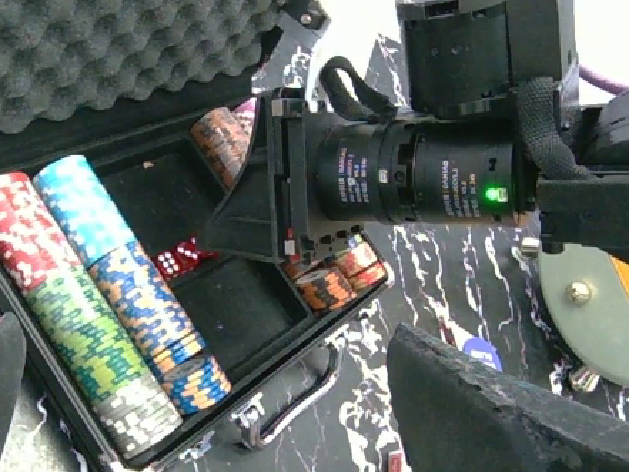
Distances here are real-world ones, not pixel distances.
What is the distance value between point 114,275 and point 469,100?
0.706ft

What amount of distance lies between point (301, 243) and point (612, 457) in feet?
0.94

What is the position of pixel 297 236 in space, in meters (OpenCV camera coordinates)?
(-0.011, 0.000, 0.351)

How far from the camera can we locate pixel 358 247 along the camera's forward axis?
1.648 feet

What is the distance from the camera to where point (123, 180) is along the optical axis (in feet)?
1.43

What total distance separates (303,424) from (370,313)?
0.438 feet

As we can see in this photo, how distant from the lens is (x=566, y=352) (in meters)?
0.71

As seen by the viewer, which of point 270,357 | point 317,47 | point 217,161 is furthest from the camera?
point 217,161

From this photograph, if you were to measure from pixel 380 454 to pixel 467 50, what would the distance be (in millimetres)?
313

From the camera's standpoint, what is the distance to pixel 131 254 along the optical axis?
36.5 centimetres

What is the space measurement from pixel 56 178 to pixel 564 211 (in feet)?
0.90

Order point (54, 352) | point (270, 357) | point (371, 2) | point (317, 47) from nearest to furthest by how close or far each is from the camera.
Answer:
point (54, 352)
point (317, 47)
point (270, 357)
point (371, 2)

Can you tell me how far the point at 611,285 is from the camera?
64.6cm

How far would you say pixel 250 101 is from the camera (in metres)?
0.51

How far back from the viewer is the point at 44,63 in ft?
1.12

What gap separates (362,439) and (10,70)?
35.4cm

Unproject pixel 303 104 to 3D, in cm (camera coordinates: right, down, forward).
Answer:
(-0.8, -7.1, 34.1)

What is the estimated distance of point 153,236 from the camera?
431mm

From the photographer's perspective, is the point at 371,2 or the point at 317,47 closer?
the point at 317,47

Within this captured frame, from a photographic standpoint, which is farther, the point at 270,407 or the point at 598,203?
the point at 270,407

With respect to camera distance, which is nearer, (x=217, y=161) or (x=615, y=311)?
(x=217, y=161)

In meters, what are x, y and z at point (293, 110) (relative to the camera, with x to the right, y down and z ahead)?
(-0.013, -0.068, 0.340)

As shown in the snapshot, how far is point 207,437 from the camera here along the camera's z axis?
388 millimetres
